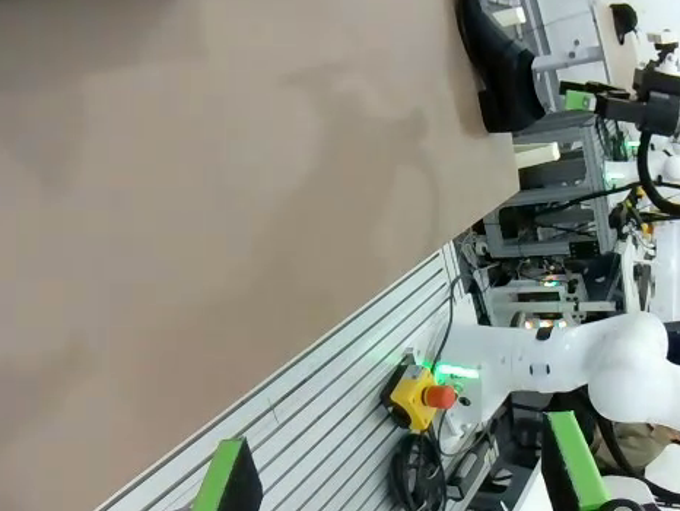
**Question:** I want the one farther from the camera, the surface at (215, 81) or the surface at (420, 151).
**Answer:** the surface at (420, 151)

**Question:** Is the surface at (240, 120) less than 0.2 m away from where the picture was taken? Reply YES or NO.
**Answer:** NO

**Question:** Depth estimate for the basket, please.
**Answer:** I can't spot any basket.

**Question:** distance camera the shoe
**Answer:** approx. 0.783 m

